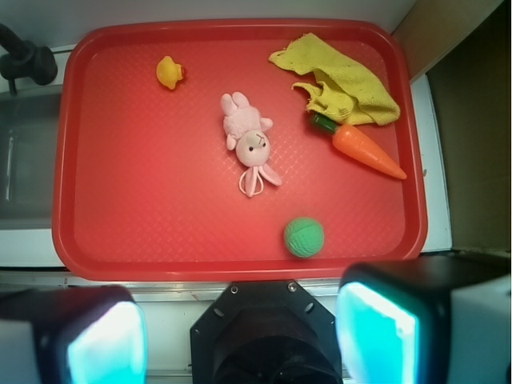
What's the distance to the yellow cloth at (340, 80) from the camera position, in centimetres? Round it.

28

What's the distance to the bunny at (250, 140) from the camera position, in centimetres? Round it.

27

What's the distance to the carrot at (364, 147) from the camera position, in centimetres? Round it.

28

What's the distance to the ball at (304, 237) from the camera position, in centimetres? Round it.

26

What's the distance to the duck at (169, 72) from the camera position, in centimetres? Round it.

29

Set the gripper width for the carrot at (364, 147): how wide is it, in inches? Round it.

1

